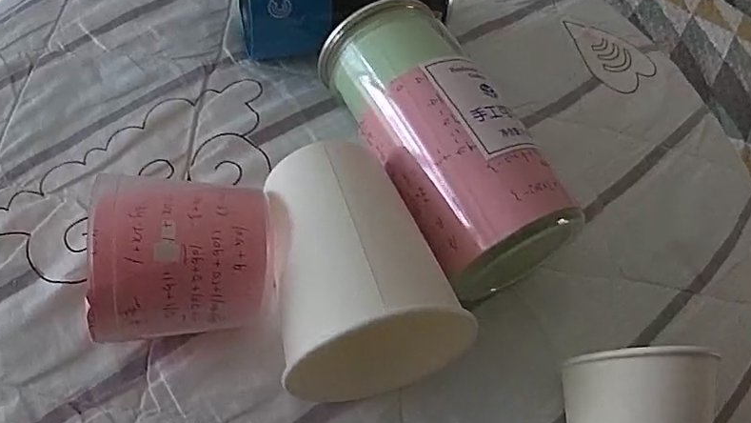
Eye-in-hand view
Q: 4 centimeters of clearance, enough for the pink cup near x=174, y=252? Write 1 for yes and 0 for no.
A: 0
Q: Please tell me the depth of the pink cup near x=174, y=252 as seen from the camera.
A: approx. 20.6 centimeters
